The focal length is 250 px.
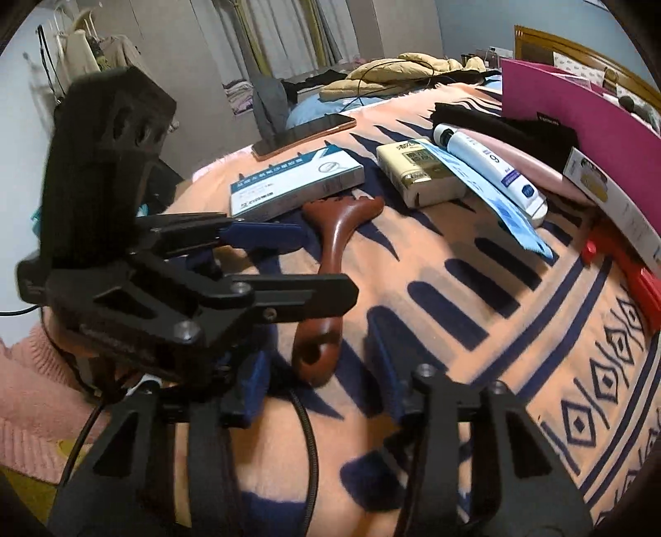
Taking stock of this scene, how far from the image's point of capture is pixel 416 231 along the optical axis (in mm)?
164

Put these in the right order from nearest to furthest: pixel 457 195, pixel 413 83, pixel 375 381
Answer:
pixel 375 381, pixel 457 195, pixel 413 83

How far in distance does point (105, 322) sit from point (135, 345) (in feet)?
0.044

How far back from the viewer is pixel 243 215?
19.9 centimetres

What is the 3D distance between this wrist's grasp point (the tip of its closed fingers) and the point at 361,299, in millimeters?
29

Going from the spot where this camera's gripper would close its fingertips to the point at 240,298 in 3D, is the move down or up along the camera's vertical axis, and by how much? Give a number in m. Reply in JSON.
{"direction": "up", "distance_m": 0.024}

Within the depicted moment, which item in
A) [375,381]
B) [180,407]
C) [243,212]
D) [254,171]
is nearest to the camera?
[180,407]

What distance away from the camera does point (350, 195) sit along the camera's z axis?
0.209 metres

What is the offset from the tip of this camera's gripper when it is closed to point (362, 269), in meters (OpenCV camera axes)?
(0.025, -0.030, 0.025)

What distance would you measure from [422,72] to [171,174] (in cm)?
129.4

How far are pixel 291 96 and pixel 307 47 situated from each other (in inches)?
25.34

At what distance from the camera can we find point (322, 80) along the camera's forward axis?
1.800 meters

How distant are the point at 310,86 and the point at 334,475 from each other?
2323 mm

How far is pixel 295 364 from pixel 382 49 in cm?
252.9

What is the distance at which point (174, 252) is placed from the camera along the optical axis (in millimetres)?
134

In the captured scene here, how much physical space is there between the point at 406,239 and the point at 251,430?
146mm

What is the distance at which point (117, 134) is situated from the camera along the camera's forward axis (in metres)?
0.071

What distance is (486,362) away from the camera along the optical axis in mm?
97

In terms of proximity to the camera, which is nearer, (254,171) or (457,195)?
(457,195)

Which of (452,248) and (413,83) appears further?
(413,83)

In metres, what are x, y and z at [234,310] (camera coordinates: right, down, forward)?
(-0.026, 0.016, 0.075)

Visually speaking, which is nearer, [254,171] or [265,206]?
[265,206]

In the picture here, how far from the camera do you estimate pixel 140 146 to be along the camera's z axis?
95mm

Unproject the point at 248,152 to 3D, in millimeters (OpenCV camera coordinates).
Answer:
(-102, -152, 331)

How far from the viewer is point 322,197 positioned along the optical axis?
213mm

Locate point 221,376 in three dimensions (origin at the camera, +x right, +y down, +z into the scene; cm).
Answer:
(-3.2, 3.8, 7.2)

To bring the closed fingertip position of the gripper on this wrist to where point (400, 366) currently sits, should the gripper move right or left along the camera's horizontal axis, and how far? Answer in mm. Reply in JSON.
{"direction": "right", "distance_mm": 27}
